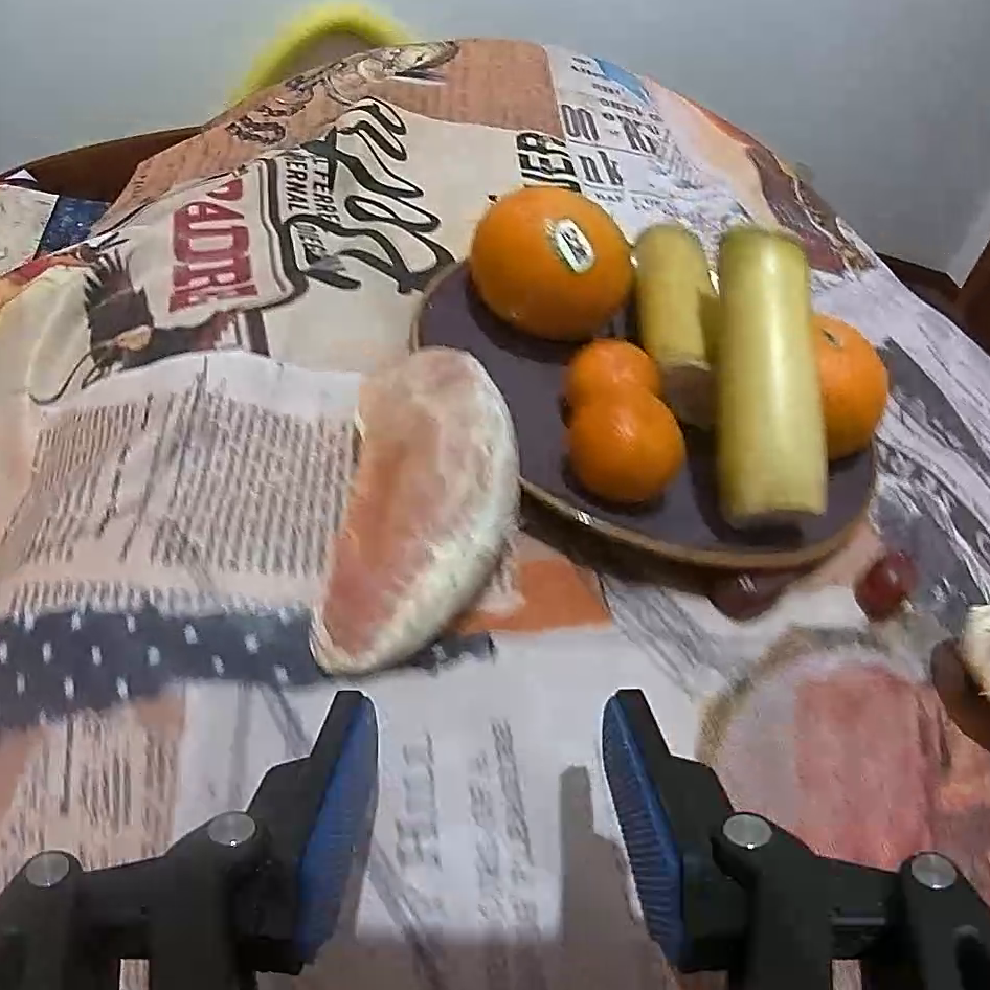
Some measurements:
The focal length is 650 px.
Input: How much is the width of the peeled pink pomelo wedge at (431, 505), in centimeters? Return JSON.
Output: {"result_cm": 4.3}
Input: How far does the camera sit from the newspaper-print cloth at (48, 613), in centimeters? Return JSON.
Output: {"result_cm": 14.2}
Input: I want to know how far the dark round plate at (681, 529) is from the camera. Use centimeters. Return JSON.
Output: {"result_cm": 20.0}
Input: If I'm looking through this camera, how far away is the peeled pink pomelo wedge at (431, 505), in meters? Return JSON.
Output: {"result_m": 0.162}
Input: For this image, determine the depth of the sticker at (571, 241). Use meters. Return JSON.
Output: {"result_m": 0.215}
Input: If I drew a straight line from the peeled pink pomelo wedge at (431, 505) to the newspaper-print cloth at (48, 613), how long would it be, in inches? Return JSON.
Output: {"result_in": 4.3}
